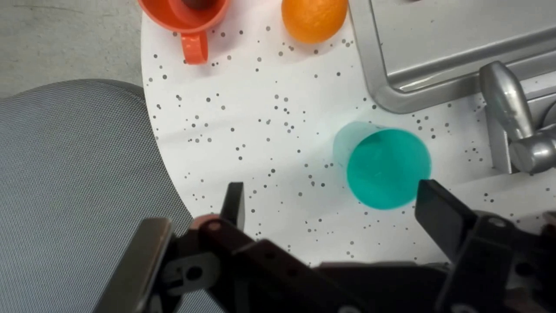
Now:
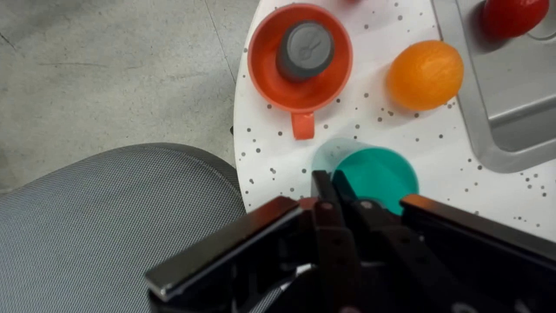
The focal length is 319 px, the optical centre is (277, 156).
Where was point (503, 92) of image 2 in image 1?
[423, 42]
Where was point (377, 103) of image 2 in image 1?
[278, 37]
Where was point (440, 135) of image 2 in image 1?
[338, 73]
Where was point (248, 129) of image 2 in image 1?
[155, 56]
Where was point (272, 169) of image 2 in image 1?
[178, 96]
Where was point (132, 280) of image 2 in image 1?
[72, 206]
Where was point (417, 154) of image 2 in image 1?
[315, 90]
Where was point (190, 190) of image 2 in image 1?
[125, 124]
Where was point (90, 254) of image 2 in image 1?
[31, 180]
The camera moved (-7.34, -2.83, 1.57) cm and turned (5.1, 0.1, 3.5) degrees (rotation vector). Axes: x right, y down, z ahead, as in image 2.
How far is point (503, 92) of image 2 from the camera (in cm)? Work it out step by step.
In image 1: (423, 42)
Lens distortion: small
Without the rotation = (423, 42) rotated by (-5.1, -0.1, -3.5) degrees = (412, 65)
Disparity in x = 412 − 503 = -91 px
Pixels from centre = 412 − 277 = 135 px
Depth = (focal length × move right − pixels from centre × move ahead) / disparity = (319 × (-7.34) − 135 × 1.57) / (-91) = (-2341.46 − 211.95) / (-91) = -2553.41 / (-91) = 28.1 cm
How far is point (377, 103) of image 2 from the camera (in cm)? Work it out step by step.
In image 1: (278, 37)
Lens distortion: small
Without the rotation = (278, 37) rotated by (-5.1, -0.1, -3.5) degrees = (271, 69)
Disparity in x = 271 − 377 = -106 px
Pixels from centre = 271 − 277 = -6 px
Depth = (focal length × move right − pixels from centre × move ahead) / disparity = (319 × (-7.34) − (-6) × 1.57) / (-106) = (-2341.46 − (-9.42)) / (-106) = -2332.04 / (-106) = 22.0 cm
